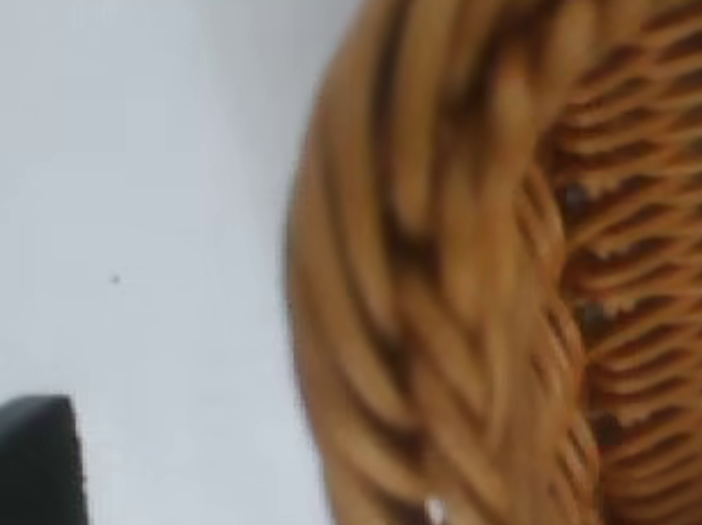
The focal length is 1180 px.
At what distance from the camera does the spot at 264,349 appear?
0.196 meters.
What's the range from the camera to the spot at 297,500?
0.210 meters.
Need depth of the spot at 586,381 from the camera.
0.185 meters.
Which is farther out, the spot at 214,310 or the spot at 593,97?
The spot at 214,310.
